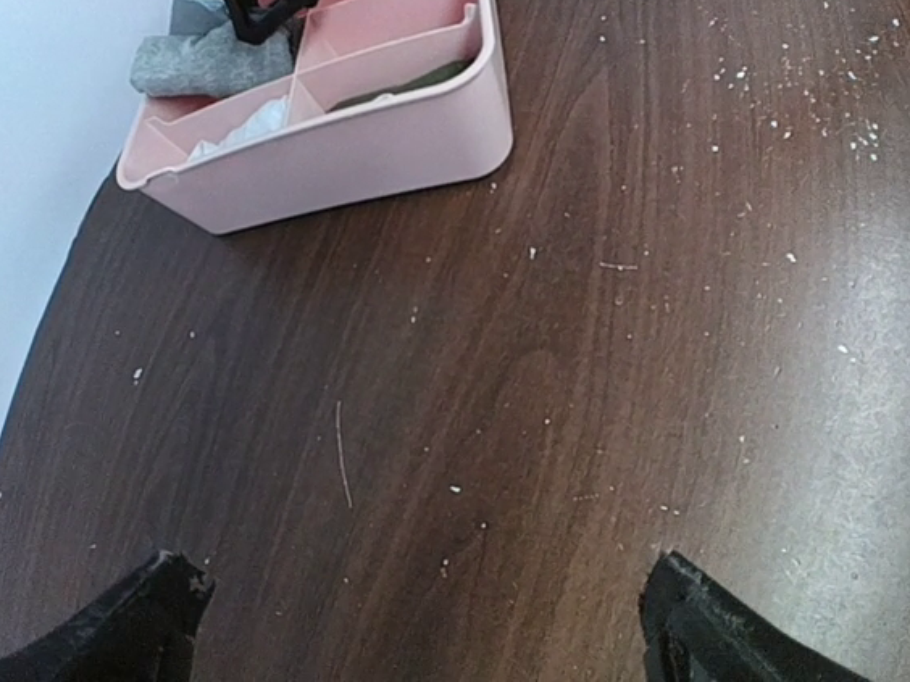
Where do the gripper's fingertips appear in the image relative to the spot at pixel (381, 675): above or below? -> above
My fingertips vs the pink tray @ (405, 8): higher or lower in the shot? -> lower
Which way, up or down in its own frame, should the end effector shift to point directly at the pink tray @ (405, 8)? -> up
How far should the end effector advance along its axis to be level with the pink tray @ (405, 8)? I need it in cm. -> 29.7
